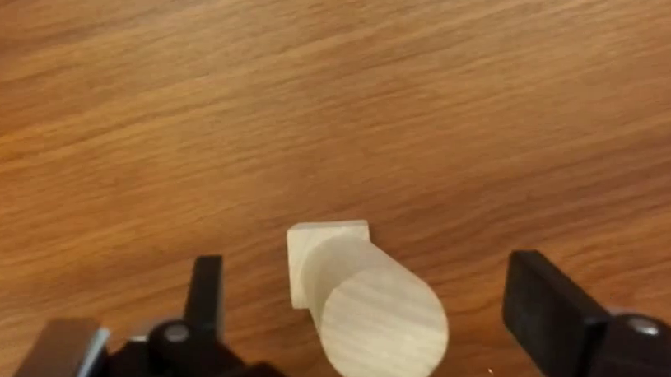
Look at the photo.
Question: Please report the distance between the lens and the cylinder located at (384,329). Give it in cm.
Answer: 14.3 centimeters

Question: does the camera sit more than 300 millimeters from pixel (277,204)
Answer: No

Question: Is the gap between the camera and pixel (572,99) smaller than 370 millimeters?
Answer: Yes

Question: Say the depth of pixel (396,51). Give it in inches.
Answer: 9.1 inches

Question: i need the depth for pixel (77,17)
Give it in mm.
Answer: 240 millimeters

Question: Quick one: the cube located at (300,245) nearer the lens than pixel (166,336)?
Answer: No

